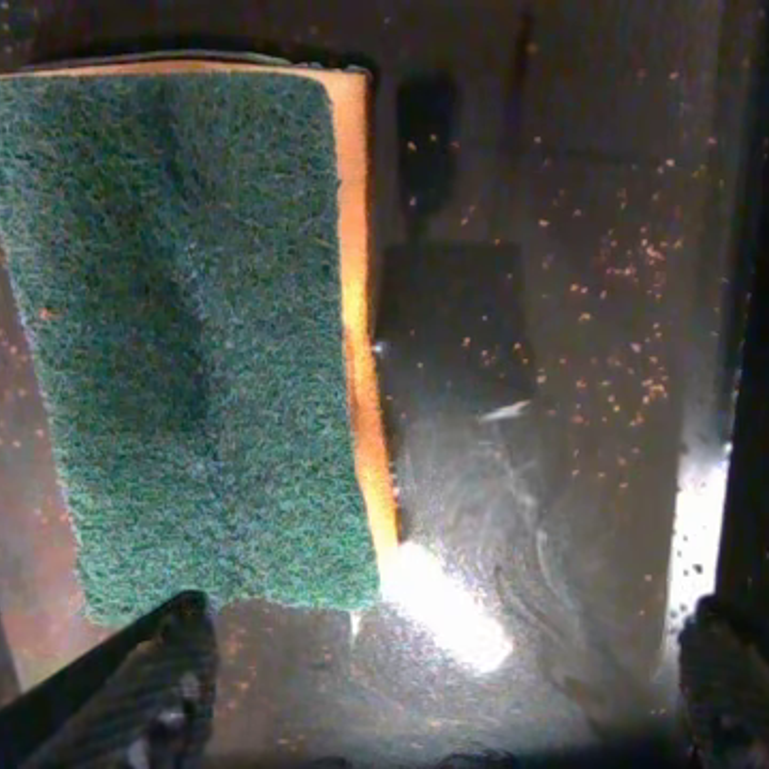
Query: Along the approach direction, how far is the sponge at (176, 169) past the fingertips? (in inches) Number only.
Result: 1.0
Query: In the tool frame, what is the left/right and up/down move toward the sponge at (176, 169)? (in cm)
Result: left by 3.6 / up by 5.7
